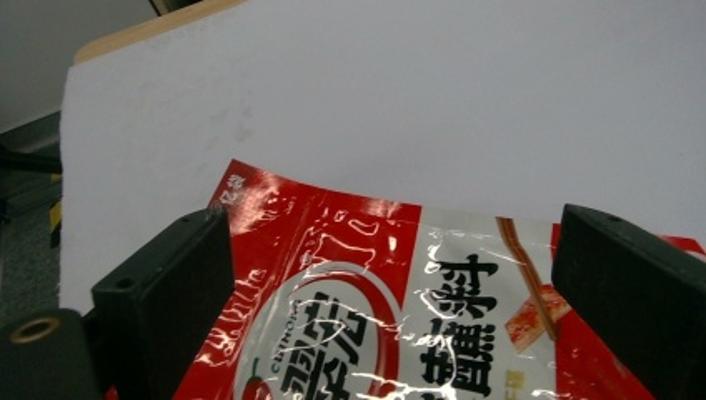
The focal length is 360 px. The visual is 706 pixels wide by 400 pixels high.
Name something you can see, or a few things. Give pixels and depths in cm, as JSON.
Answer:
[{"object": "glossy red-and-white bag", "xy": [392, 334], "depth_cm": 14.9}]

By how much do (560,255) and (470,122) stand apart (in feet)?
0.469

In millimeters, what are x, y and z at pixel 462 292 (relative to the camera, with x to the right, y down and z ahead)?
(46, 39, 153)

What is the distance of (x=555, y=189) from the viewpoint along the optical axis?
185 mm

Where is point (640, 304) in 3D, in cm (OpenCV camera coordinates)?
(5.6, 2.0, 7.0)

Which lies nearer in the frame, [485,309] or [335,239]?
[485,309]

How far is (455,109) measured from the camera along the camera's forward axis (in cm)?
22.8

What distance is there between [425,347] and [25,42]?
1.467 metres

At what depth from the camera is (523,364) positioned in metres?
0.129

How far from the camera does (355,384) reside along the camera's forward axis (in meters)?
0.141

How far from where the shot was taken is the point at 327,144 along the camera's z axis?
22.6 centimetres

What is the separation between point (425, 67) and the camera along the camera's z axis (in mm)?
256

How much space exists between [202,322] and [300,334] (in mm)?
82

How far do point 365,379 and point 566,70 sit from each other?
225 millimetres

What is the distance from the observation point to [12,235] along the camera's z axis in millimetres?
1071

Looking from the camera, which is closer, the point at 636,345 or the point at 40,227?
the point at 636,345

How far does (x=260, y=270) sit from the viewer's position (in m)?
0.169

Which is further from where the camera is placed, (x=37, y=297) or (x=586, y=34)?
(x=37, y=297)
